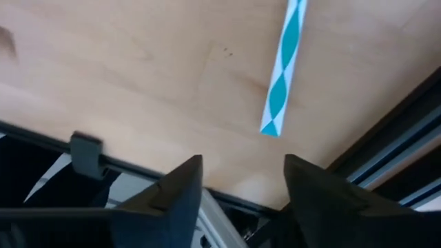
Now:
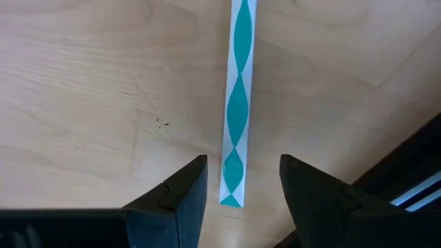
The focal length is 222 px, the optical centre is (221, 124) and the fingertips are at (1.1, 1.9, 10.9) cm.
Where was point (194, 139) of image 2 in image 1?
[249, 71]
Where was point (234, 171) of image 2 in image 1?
[279, 96]
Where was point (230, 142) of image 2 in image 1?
[280, 68]
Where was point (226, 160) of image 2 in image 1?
[273, 86]
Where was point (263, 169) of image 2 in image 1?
[301, 106]
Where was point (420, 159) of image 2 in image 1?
[423, 99]
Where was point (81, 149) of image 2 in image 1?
[159, 74]
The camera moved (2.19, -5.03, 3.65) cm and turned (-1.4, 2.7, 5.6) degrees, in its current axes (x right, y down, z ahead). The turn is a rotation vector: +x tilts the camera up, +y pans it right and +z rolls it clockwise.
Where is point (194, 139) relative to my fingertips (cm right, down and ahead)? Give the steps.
Same point in image 1: (249, 71)
Lens distortion: small
With the camera's turn undone = (249, 71) rotated by (1.4, -2.7, -5.6) degrees = (233, 63)
Parallax in y = 63 - 139 = -76 px
Pixels from centre = 63 - 124 = -61 px
Depth = (focal length × move down - pixels from centre × move ahead) / parallax = (222 × (-5.03) - (-61) × 3.65) / (-76) = (-1116.66 - (-222.65)) / (-76) = -894.01 / (-76) = 11.8 cm
Right of the camera = (x - centre x) × depth / focal length = (194 - 221) × 11.8 / 222 = -1.4 cm
Down from the camera = (y - centre y) × depth / focal length = (139 - 124) × 11.8 / 222 = 0.8 cm
Offset = (right, down, depth) - fingertips = (-1.4, 0.8, 11.8) - (1.1, 1.9, 10.9) = (-2.5, -1.1, 0.9) cm
Between the fingers? maybe
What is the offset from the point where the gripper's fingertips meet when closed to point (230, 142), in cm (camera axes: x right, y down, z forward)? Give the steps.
Same point in image 1: (280, 68)
Lens distortion: small
With the camera's turn undone = (280, 68) rotated by (1.4, -2.7, -5.6) degrees = (263, 58)
Parallax in y = 58 - 142 = -84 px
Pixels from centre = 58 - 124 = -66 px
Depth = (focal length × move down - pixels from centre × move ahead) / parallax = (222 × (-5.03) - (-66) × 3.65) / (-84) = (-1116.66 - (-240.9)) / (-84) = -875.76 / (-84) = 10.4 cm
Right of the camera = (x - centre x) × depth / focal length = (230 - 221) × 10.4 / 222 = 0.4 cm
Down from the camera = (y - centre y) × depth / focal length = (142 - 124) × 10.4 / 222 = 0.8 cm
Offset = (right, down, depth) - fingertips = (0.4, 0.8, 10.4) - (1.1, 1.9, 10.9) = (-0.7, -1.1, -0.5) cm
Between the fingers? maybe
